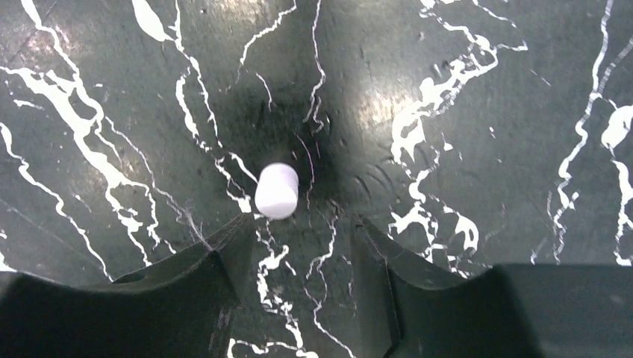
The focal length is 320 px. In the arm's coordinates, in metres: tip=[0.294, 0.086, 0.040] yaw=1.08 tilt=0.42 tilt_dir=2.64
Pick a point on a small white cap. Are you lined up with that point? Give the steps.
Small white cap: pixel (277, 191)
Going straight down, the gripper lands at: (301, 193)
Gap right in the image ≈ -0.011 m
Gap up in the image ≈ 0.011 m
Image right, in the arm's axes = (cos(yaw), sin(yaw)) = (cos(1.08), sin(1.08)) = (0.471, 0.882)
Image up, in the arm's axes = (-sin(yaw), cos(yaw)) = (-0.882, 0.471)
Move = gap right · image right + gap up · image up = -0.011 · (0.471, 0.882) + 0.011 · (-0.882, 0.471) = (-0.015, -0.005) m
New position = tip + move = (0.294, 0.086) + (-0.015, -0.005) = (0.279, 0.081) m
Length of the move = √((-0.015)² + (-0.005)²) = 0.016 m
Lined up (within 0.02 m)? 0.016 < 0.02, so yes
